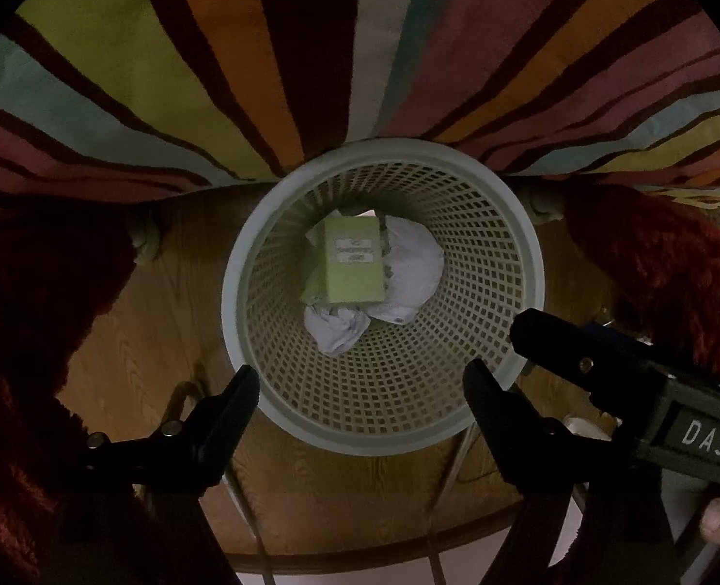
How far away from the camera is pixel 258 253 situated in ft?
0.604

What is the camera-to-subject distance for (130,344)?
0.389 metres

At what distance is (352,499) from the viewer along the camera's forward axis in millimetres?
539

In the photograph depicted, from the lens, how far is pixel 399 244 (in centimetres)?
31.4

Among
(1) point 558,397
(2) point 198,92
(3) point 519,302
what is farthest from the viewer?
(1) point 558,397

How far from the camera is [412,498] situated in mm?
565

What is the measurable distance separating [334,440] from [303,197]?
0.605 feet

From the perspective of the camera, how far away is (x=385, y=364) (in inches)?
13.30

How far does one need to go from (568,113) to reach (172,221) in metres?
0.449

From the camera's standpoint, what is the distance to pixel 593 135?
0.370ft

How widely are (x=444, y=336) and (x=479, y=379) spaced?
0.234 m

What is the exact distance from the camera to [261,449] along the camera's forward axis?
475 millimetres

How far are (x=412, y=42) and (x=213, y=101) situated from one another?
69 millimetres

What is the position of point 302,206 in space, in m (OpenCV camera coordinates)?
(-0.043, -0.064, 0.215)

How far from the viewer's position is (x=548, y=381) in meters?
0.520

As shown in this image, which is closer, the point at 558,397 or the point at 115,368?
the point at 115,368

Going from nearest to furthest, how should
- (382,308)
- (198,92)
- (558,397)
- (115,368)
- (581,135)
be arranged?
(198,92) < (581,135) < (382,308) < (115,368) < (558,397)

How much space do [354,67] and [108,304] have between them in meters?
0.289

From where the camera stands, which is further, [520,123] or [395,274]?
[395,274]

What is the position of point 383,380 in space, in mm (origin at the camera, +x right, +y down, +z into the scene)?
(25, 94, 308)

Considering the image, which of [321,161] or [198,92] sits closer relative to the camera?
[198,92]

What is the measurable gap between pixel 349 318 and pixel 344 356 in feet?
0.182

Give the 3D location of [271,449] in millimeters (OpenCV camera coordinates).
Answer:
(-163, 288, 478)
